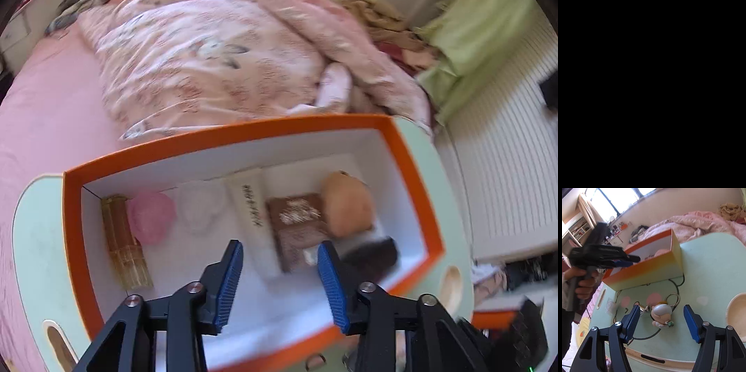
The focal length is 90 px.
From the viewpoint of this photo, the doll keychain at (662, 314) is 4.8 inches away.
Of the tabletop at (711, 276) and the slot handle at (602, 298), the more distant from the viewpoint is the slot handle.
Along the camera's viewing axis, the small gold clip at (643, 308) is 7.2 inches out.
